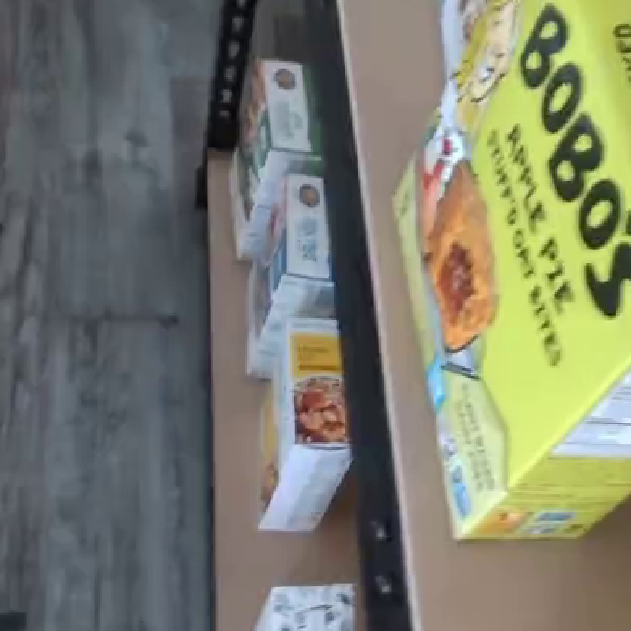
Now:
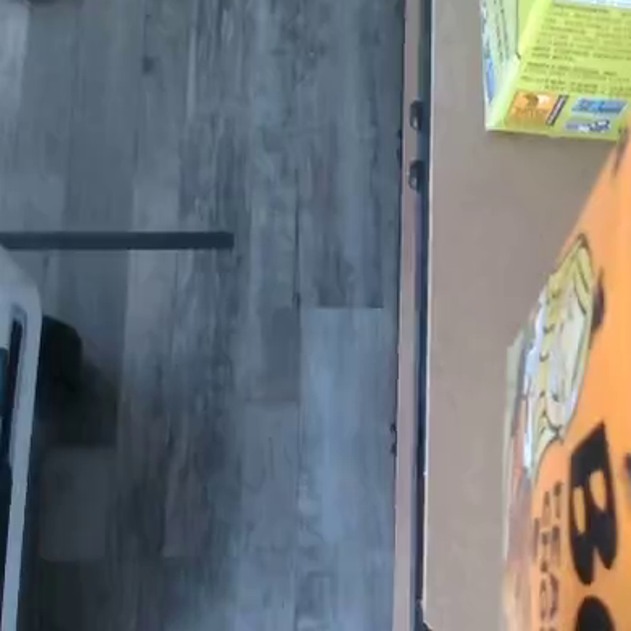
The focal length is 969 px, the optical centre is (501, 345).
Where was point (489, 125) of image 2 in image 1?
[459, 535]
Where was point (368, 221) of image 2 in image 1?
[176, 585]
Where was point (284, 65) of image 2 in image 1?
[83, 433]
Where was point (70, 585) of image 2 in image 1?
out of view
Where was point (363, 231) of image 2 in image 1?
[171, 596]
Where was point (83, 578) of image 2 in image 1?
out of view
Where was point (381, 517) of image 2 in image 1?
out of view
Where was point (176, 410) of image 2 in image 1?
out of view
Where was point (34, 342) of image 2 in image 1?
out of view
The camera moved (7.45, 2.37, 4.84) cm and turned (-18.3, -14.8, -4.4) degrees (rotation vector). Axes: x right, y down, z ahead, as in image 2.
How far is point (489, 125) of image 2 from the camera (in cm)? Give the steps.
Match in image 1: (459, 535)
Lens distortion: small
Corrected for the turn = (459, 535) rotated by (18.3, 14.8, 4.4) degrees = (711, 228)
Parallax in x = 711 - 489 = 222 px
Pixels from centre = 711 - 501 = 210 px
Depth = (focal length * move right - pixels from centre * move ahead) / parallax = (969 * 7.45 - 210 * 4.84) / 222 = (7219.05 - 1016.4) / 222 = 6202.65 / 222 = 27.9 cm
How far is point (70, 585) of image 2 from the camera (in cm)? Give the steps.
Match in image 1: out of view, so can't triangulate
Depth: about 92.4 cm
